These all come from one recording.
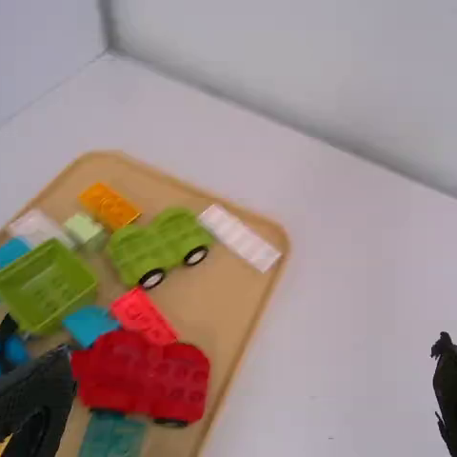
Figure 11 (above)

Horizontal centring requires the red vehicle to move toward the right.
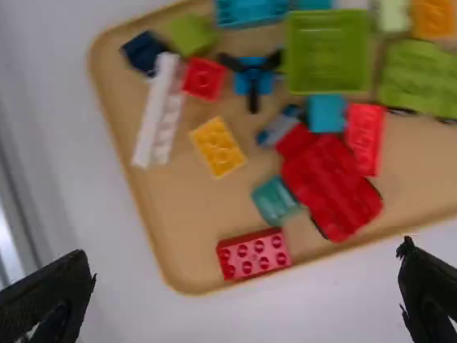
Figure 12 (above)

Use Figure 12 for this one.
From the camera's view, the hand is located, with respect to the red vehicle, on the left.
